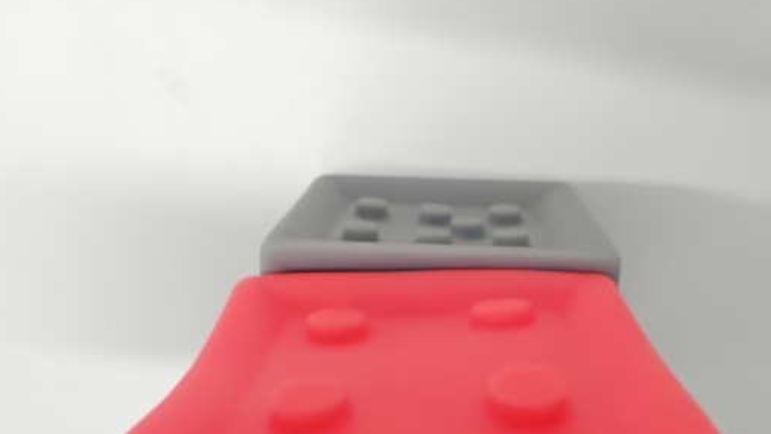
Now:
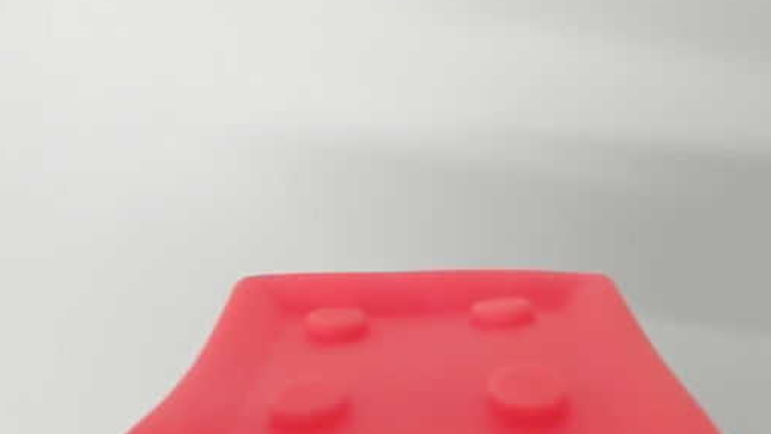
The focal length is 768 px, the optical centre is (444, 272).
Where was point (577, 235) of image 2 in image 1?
out of view
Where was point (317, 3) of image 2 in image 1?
out of view
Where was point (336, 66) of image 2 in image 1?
out of view
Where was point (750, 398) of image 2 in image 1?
out of view
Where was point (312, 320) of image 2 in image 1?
moved
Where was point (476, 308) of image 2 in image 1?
moved
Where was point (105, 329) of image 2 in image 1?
out of view
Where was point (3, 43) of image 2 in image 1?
out of view
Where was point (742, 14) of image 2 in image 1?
out of view
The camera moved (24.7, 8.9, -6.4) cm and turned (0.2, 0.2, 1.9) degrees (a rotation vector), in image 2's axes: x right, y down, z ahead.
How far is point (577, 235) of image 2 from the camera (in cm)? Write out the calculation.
Same point in image 1: out of view, so can't triangulate
Depth by eye ≈ 25.7 cm
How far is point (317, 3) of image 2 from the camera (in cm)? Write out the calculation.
Same point in image 1: out of view, so can't triangulate
Depth by eye ≈ 23.6 cm
